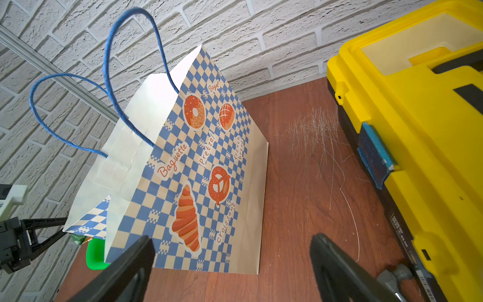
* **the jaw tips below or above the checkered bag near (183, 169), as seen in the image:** below
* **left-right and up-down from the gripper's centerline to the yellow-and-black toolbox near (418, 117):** 180 millimetres right, then 39 millimetres up
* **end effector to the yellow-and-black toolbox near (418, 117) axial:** 100 millimetres
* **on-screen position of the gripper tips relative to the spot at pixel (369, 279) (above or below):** above
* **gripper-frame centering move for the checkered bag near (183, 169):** 65 millimetres left, then 27 millimetres down
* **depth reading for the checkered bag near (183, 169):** 210 millimetres
